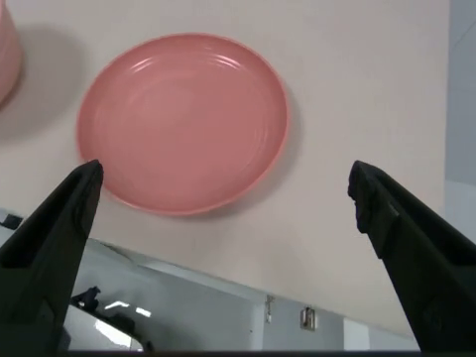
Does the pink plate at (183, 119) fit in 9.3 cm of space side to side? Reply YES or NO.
NO
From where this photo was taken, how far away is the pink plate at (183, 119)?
Estimated at 286 mm.
